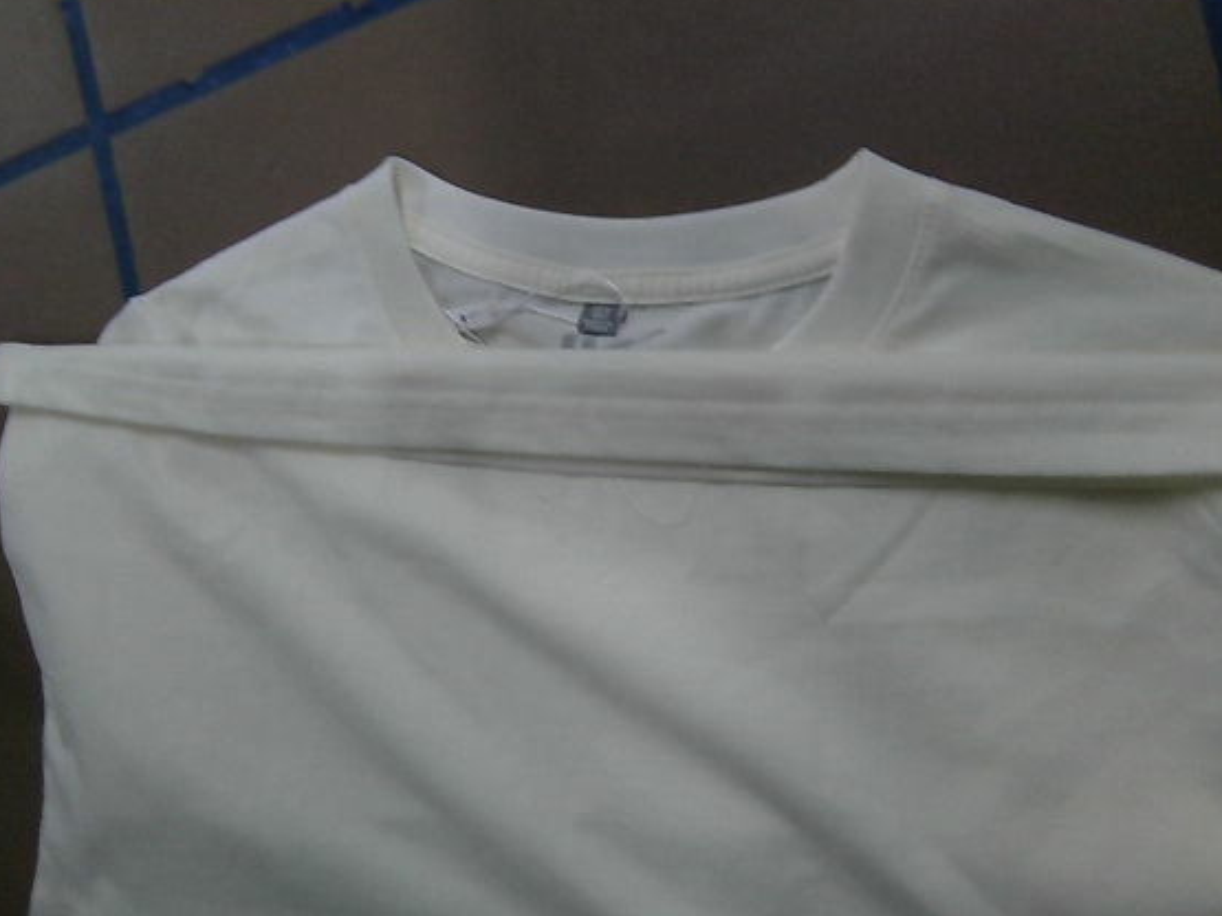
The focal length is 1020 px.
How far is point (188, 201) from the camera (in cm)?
40.6
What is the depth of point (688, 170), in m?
0.334
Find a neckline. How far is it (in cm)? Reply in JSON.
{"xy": [859, 223], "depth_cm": 31.4}
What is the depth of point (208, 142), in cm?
40.1
